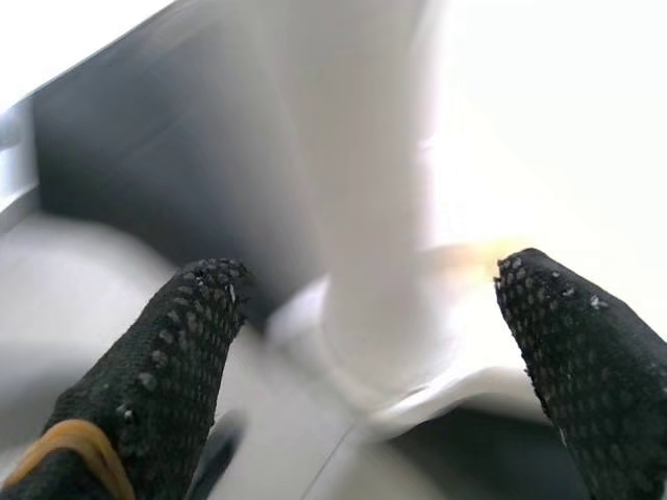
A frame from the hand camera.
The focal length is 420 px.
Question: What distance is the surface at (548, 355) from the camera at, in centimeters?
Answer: Roughly 7.9 centimeters

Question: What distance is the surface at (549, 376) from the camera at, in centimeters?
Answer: Roughly 7.8 centimeters

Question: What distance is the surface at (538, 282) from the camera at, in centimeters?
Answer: Roughly 8.4 centimeters

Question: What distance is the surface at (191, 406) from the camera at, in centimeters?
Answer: Roughly 6.9 centimeters

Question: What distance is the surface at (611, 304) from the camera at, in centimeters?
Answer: Roughly 7.1 centimeters

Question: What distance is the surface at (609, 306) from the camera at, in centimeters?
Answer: Roughly 7.1 centimeters

